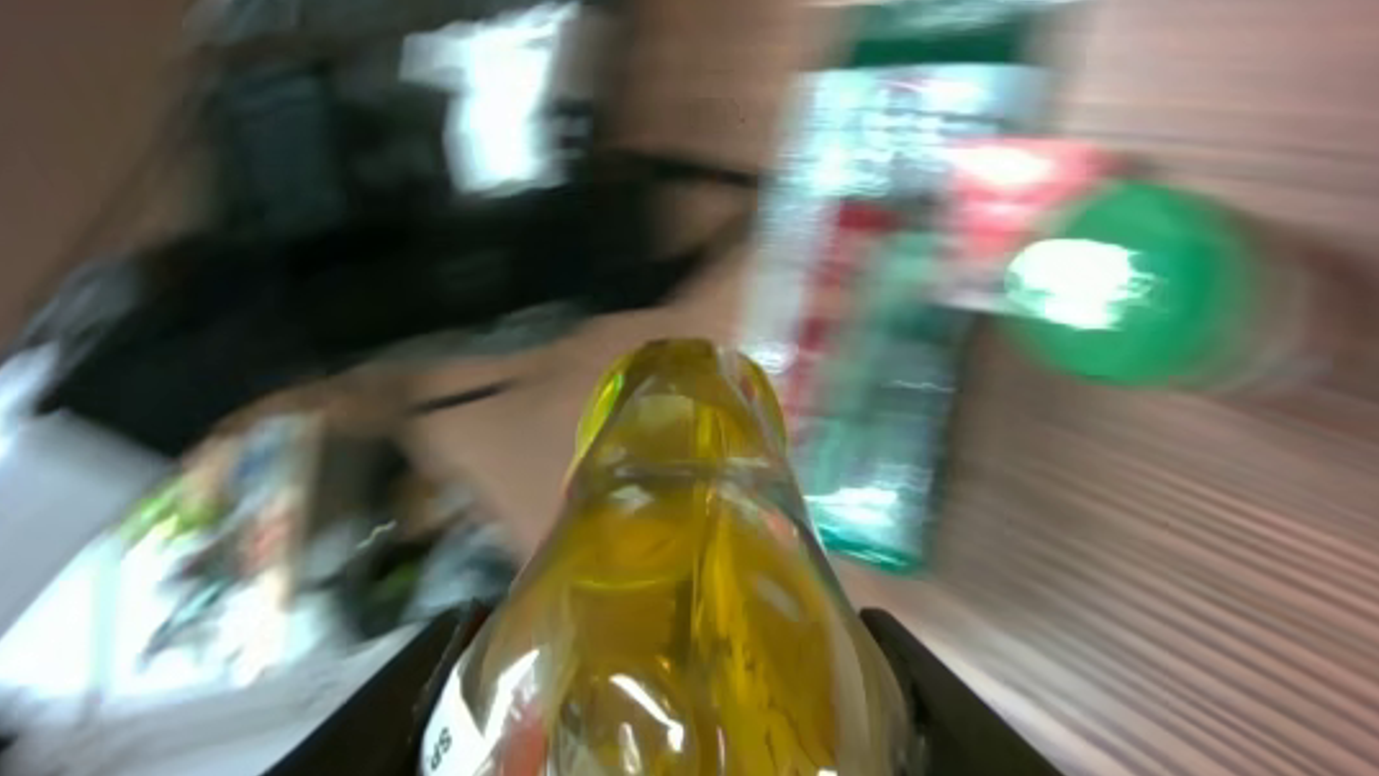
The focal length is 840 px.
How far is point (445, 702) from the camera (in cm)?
7.6
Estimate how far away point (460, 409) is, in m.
0.899
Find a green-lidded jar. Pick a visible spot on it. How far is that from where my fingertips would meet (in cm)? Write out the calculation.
Where the fingertips would meet: at (665, 648), depth ≈ 9.5 cm
Green-lidded jar: at (1156, 291), depth ≈ 24.3 cm
Ahead = object depth − fingertip depth = 24.3 − 9.5 = 14.8 cm
Right of the fingertips ≈ 14.4 cm
Down from the fingertips ≈ -5.0 cm
Total distance = √(ahead² + right² + down²) = √(14.8² + 14.4² + (-5.0)²) = 21.2 cm
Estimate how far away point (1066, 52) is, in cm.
36.7
